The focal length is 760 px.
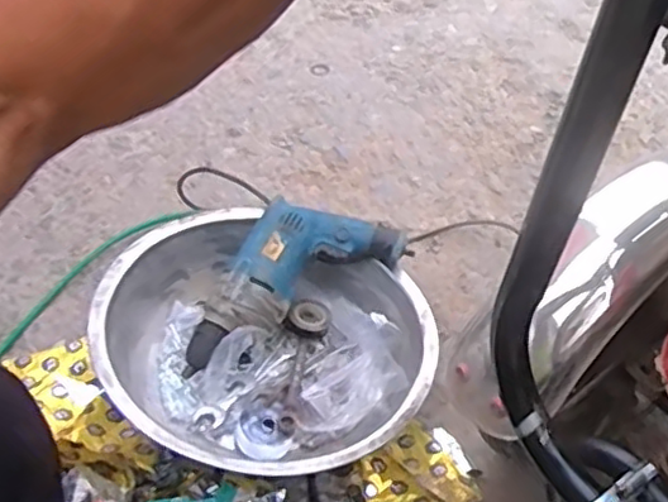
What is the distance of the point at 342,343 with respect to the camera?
969 millimetres

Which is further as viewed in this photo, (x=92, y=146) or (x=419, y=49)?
(x=419, y=49)

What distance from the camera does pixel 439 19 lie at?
1.560m

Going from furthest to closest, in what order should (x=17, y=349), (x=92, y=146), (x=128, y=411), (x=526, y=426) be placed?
(x=92, y=146) → (x=17, y=349) → (x=128, y=411) → (x=526, y=426)

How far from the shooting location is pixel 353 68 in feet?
4.653

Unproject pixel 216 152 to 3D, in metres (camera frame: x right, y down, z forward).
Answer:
(-0.189, -0.161, 1.252)

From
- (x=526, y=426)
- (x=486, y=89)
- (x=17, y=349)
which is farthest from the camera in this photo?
(x=486, y=89)

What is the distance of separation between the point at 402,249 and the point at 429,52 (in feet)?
2.150

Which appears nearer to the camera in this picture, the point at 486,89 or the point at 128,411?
the point at 128,411

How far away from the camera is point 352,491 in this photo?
32.57 inches

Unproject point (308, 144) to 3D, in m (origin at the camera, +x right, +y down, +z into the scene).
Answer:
(-0.042, -0.175, 1.256)

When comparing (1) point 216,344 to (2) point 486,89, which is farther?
(2) point 486,89

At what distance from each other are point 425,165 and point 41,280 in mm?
604

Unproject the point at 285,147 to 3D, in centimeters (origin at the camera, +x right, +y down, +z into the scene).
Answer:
(-7.9, -17.0, 125.1)

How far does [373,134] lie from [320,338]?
446 mm

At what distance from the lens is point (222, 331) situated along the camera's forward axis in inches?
35.14

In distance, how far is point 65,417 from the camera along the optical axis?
36.03 inches

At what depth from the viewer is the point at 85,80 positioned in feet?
0.990

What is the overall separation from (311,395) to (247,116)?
0.601 metres

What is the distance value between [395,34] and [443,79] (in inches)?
6.63

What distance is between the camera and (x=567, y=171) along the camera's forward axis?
38.3 cm

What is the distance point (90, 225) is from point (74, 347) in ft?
0.743

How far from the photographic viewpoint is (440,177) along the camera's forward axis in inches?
48.15
